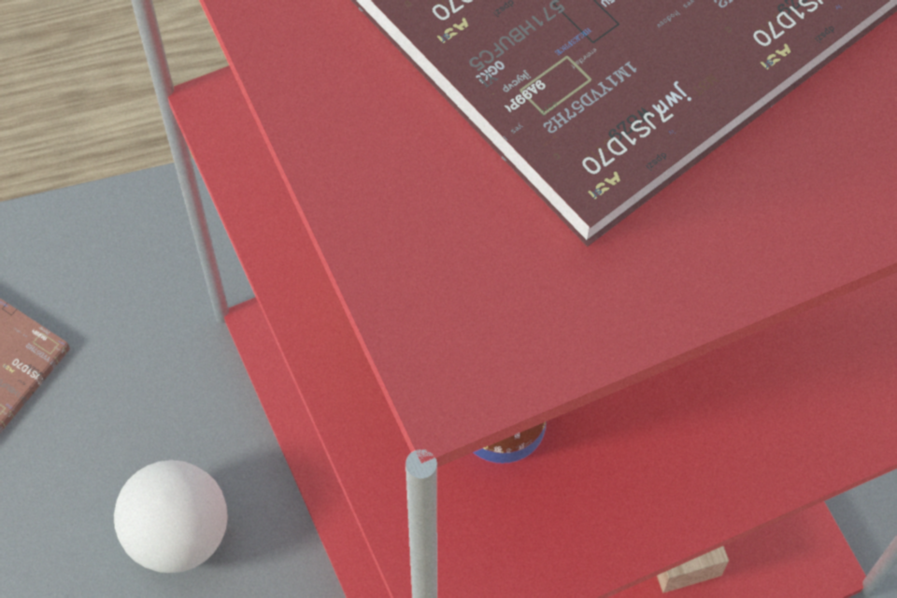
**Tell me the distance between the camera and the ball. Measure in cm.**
115.8

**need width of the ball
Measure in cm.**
7.0

